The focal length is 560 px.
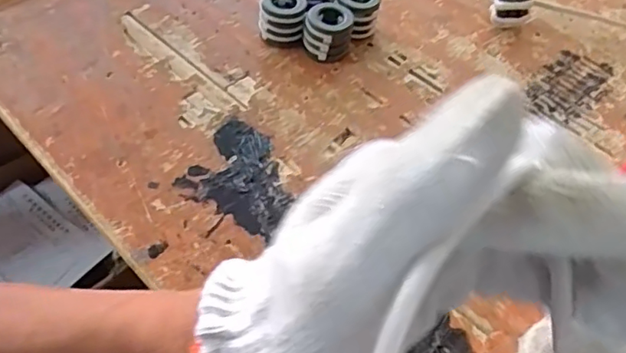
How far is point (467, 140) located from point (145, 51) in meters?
0.499

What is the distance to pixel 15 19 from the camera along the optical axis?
0.583 metres

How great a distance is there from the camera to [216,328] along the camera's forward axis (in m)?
0.188

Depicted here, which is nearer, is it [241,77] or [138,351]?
[138,351]

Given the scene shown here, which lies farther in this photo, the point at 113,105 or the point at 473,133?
the point at 113,105

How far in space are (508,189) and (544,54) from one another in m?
0.541

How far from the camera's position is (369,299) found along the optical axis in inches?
5.95

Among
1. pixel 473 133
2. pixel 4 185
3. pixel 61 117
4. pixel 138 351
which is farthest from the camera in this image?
pixel 4 185

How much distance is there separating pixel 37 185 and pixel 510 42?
835 mm

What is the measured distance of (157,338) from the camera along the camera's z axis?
203 mm

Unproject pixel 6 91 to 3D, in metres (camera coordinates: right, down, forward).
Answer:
(-0.293, -0.081, 0.521)

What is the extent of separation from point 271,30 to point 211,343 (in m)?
0.445

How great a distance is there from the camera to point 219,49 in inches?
22.96

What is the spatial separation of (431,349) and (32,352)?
0.278m

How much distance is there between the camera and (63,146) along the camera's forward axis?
487 mm

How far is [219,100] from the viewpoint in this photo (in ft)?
1.763

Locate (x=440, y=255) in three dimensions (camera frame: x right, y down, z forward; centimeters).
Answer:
(3.3, 2.0, 14.8)

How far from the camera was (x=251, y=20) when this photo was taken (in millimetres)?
621

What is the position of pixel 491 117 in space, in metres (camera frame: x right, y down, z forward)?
(0.042, -0.014, 0.135)

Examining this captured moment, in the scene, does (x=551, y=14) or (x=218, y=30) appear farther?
(x=551, y=14)

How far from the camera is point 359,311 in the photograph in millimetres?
152

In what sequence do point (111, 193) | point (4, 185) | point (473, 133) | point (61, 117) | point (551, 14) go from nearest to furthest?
point (473, 133) < point (111, 193) < point (61, 117) < point (551, 14) < point (4, 185)

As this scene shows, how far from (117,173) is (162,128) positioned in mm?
60
